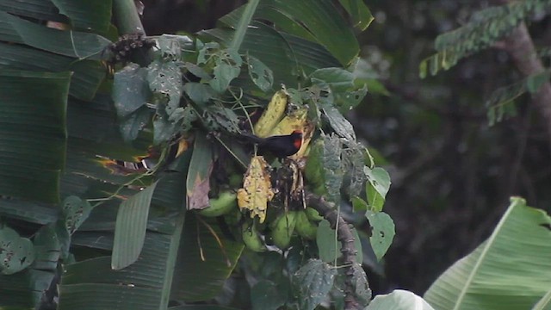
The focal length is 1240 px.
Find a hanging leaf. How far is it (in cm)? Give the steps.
Location: (131, 228)
Edges: (118, 269), (148, 186)
Span in pixels = √((148 − 118)² + (269 − 186)²) = 88 px
Physical span ≈ 21.9 cm
Distance from the camera = focal length × physical span / span in pixels = 1240 × 21.9 / 88 = 308.6 cm
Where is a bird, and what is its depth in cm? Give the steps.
Location: (277, 144)
Edges: (242, 135), (301, 144)
Span in pixels = √((301 − 242)² + (144 − 135)²) = 60 px
Physical span ≈ 15.3 cm
Distance from the camera = focal length × physical span / span in pixels = 1240 × 15.3 / 60 = 316.2 cm
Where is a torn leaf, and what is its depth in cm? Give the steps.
Location: (256, 189)
Edges: (254, 216), (258, 156)
Span in pixels = √((258 − 254)² + (216 − 156)²) = 60 px
Physical span ≈ 15.1 cm
Distance from the camera = focal length × physical span / span in pixels = 1240 × 15.1 / 60 = 312.1 cm
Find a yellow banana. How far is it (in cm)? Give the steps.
Location: (271, 114)
Edges: (258, 136), (285, 90)
Span in pixels = √((285 − 258)² + (136 − 90)²) = 53 px
Physical span ≈ 13.8 cm
Distance from the camera = focal length × physical span / span in pixels = 1240 × 13.8 / 53 = 322.9 cm
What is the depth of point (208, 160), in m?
3.21
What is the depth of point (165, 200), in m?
3.33
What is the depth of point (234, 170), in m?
3.27
